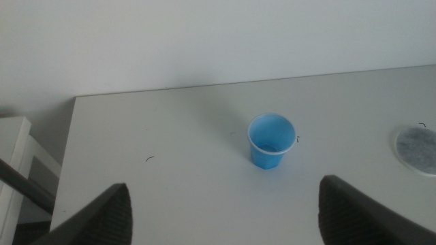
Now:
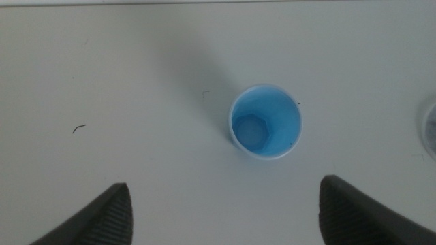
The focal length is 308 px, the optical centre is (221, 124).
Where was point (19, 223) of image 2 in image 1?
hidden
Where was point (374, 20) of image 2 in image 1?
[346, 83]
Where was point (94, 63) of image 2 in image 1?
[160, 120]
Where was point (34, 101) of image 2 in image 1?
[122, 144]
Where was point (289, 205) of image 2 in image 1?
[299, 204]
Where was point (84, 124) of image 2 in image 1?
[153, 156]
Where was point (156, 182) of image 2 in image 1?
[201, 191]
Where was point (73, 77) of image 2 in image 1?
[146, 129]
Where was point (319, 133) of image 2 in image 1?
[316, 155]
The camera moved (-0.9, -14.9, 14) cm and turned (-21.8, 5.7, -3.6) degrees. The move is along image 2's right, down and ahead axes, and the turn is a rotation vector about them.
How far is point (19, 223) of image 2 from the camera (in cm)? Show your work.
In image 1: hidden, so can't triangulate
Depth by eye ≈ 32.1 cm
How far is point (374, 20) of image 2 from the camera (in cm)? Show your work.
In image 1: (346, 83)
Lens distortion: small
Without the rotation = (346, 83) rotated by (21.8, -5.7, 3.6) degrees = (331, -37)
Shift in y = -37 - 20 = -57 px
Pixels from centre = -37 - 124 = -161 px
Depth = (focal length · move down - pixels from centre · move ahead) / shift = (308 · (-14.9) - (-161) · 14) / (-57) = (-4589.2 - (-2254)) / (-57) = -2335.2 / (-57) = 41.0 cm
